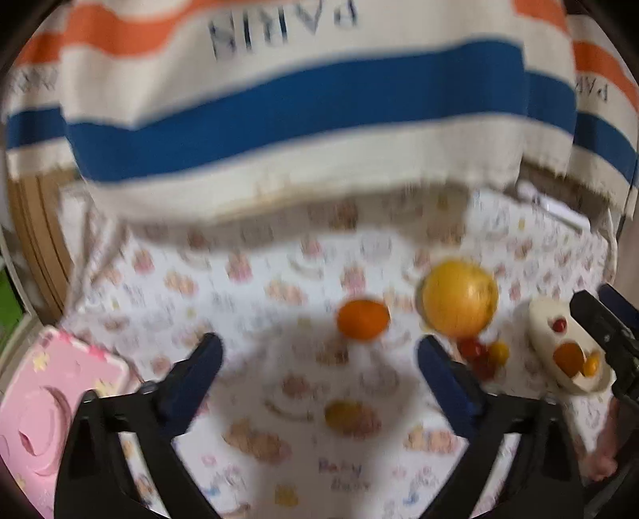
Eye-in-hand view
Prompt: width of the smooth little orange at 364,319? No need to be exact. Use a full sentence.
Response: The width of the smooth little orange at 364,319 is 2 in.

Prompt: Which object lies further away from the lens, the smooth little orange at 364,319 or the small yellow fruit at 340,415? Use a full sentence.
Response: In this photo, of the smooth little orange at 364,319 and the small yellow fruit at 340,415, the more distant one is the smooth little orange.

